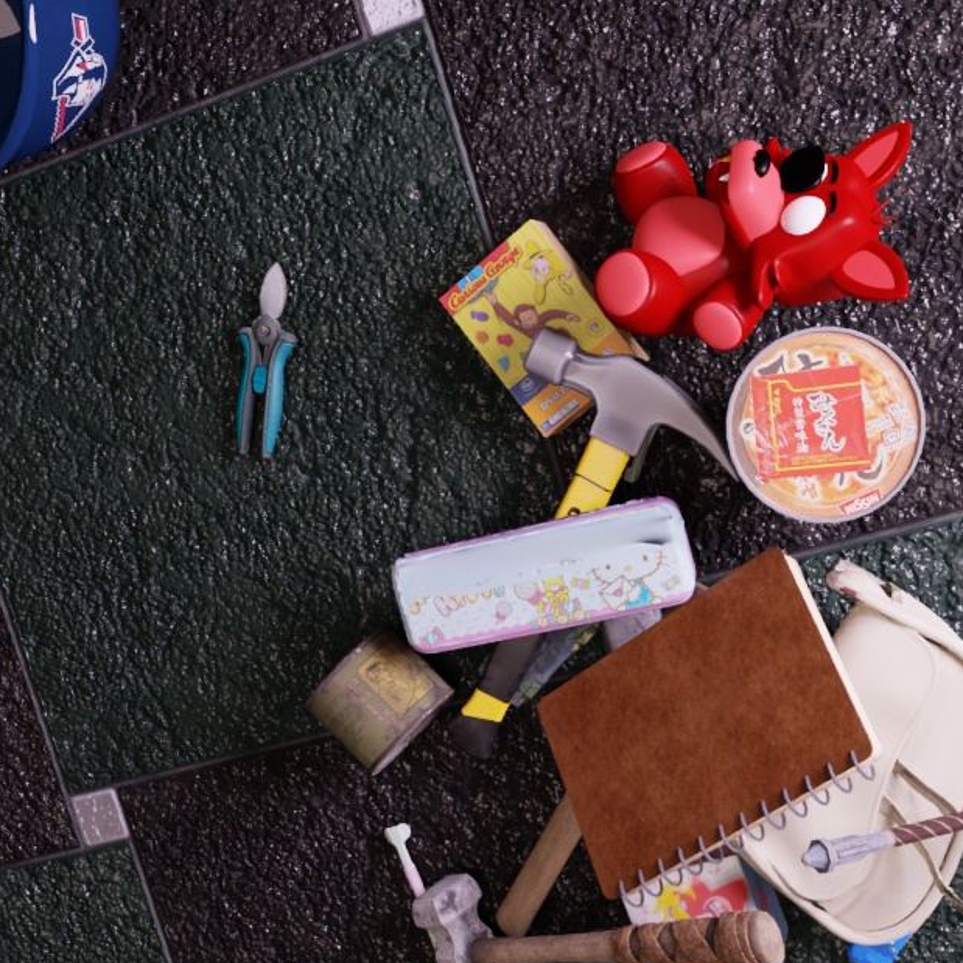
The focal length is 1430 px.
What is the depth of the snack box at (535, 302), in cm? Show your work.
Endpoints: (477, 263), (588, 408)
Actual span ≈ 13.2 cm
Span in the image = √((588 − 477)² + (408 − 263)²) = 183 px
Depth = focal length × actual span / span in the image = 1430 × 13.2 / 183 = 103.1 cm
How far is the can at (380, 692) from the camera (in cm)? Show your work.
Endpoints: (420, 655), (337, 739)
Actual span ≈ 9.0 cm
Span in the image = √((420 − 337)² + (739 − 655)²) = 118 px
Depth = focal length × actual span / span in the image = 1430 × 9.0 / 118 = 109.1 cm
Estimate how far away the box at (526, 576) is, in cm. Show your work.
Endpoints: (399, 613), (689, 544)
Actual span ≈ 20.9 cm
Span in the image = √((689 − 399)² + (613 − 544)²) = 298 px
Depth = focal length × actual span / span in the image = 1430 × 20.9 / 298 = 100.3 cm
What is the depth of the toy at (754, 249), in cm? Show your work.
Endpoints: (596, 287), (903, 263)
Actual span ≈ 20.3 cm
Span in the image = √((903 − 596)² + (287 − 263)²) = 308 px
Depth = focal length × actual span / span in the image = 1430 × 20.3 / 308 = 94.2 cm
